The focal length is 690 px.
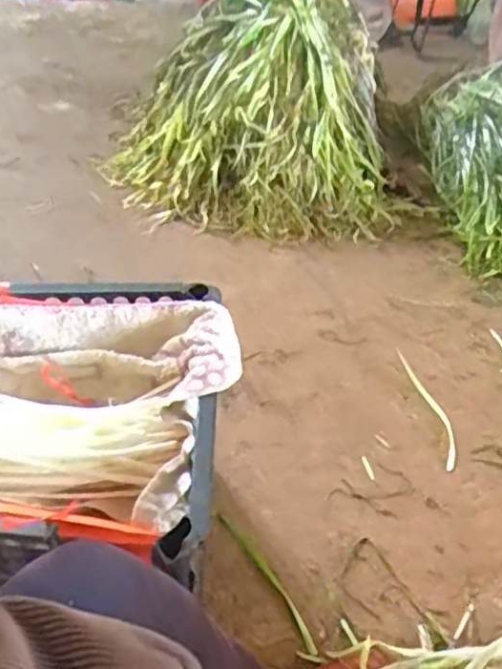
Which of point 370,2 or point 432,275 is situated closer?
point 432,275

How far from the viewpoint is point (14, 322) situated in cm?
71.7

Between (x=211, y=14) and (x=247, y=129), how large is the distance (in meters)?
0.389

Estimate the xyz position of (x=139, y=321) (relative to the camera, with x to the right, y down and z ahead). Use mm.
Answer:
(-114, -13, 712)

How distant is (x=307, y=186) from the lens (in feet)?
4.715

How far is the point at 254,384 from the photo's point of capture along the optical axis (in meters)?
1.036

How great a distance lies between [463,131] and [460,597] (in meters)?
1.117

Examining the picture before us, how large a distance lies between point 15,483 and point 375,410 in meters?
0.602

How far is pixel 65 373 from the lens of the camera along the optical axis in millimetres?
691

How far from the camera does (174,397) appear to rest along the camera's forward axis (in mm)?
623

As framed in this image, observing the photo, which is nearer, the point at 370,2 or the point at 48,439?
the point at 48,439

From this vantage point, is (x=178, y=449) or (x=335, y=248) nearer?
(x=178, y=449)

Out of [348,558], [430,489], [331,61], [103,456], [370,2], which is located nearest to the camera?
[103,456]

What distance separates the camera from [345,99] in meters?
1.533

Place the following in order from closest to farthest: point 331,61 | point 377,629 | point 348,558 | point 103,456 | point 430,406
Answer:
1. point 103,456
2. point 377,629
3. point 348,558
4. point 430,406
5. point 331,61

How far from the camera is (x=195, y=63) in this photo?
1528 millimetres

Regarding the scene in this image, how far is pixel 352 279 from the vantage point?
1310mm

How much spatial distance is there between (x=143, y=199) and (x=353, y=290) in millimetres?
496

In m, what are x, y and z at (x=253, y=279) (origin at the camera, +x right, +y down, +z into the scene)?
(0.005, -0.103, 1.300)

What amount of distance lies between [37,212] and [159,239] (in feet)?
1.246

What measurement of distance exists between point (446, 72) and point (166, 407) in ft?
4.889

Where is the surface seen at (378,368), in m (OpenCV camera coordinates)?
(0.209, 0.057, 1.117)

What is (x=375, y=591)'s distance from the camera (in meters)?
0.777
